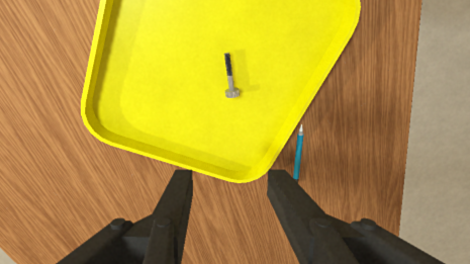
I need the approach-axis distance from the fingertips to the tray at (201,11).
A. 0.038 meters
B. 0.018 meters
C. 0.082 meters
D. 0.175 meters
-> D
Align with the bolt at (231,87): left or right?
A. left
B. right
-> B
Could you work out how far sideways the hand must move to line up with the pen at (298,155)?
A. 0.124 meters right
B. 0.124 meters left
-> A
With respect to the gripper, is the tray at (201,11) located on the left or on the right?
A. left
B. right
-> A
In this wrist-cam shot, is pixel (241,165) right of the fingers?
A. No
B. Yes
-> B
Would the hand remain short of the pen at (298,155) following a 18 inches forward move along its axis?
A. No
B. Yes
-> A
